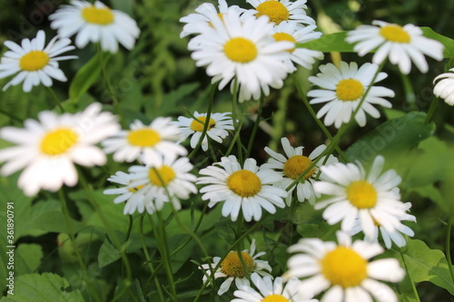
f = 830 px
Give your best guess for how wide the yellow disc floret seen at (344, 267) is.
It's about 0.016m across.

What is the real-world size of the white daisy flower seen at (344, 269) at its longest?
I'd put the white daisy flower seen at (344, 269) at 0.040m.

